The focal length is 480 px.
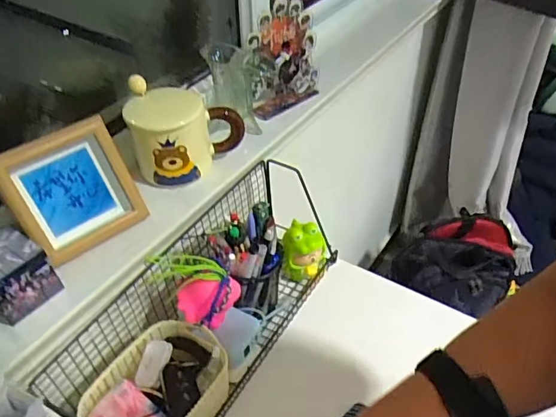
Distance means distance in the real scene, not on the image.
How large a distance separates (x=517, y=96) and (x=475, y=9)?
236 mm

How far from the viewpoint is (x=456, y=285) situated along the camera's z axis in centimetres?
119.0

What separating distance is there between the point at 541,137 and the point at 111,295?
1.339 m

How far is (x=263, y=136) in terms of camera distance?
26.88 inches

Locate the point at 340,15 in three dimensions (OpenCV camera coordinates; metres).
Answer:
(0.120, -0.370, 0.929)

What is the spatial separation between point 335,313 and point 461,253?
0.649m

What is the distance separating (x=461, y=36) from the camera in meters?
1.150

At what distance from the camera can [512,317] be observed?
0.350 meters

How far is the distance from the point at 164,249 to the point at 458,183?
96.7cm

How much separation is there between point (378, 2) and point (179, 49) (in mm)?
425

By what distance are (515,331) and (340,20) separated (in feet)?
2.451

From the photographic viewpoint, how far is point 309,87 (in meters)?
0.760

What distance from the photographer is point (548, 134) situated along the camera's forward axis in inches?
55.24

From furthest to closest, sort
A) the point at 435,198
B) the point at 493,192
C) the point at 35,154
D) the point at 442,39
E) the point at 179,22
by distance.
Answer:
the point at 435,198 > the point at 493,192 > the point at 442,39 > the point at 179,22 > the point at 35,154

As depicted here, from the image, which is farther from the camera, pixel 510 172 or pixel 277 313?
pixel 510 172

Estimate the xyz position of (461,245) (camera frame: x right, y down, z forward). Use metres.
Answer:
(0.467, 0.094, 1.199)

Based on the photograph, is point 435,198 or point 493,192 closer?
point 493,192

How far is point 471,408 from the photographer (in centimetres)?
32.9

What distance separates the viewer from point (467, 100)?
1.145 metres

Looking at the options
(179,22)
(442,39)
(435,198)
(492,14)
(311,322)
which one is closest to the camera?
(311,322)

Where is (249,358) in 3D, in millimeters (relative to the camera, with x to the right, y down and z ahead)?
(-34, 184, 584)

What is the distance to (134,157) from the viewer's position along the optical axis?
1.887 feet

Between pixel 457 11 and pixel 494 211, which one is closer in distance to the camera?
pixel 457 11
